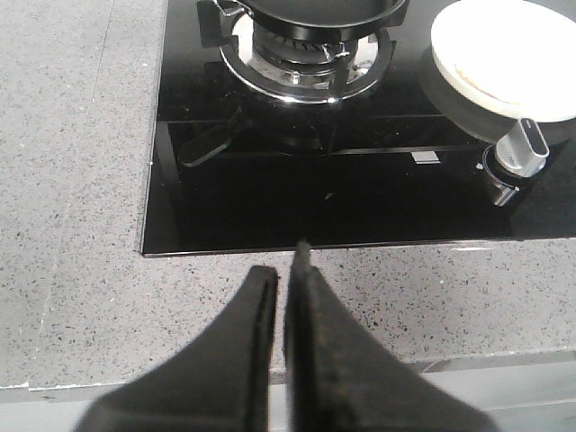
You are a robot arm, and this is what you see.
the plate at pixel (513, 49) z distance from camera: 48.5 centimetres
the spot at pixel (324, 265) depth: 33.4 centimetres
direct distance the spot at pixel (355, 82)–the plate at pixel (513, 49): 19.4 centimetres
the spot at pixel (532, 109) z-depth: 41.5 centimetres
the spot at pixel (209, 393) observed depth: 6.1 centimetres
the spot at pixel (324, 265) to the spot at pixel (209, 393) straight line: 27.6 centimetres
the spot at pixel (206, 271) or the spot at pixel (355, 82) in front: the spot at pixel (206, 271)
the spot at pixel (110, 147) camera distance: 38.3 centimetres
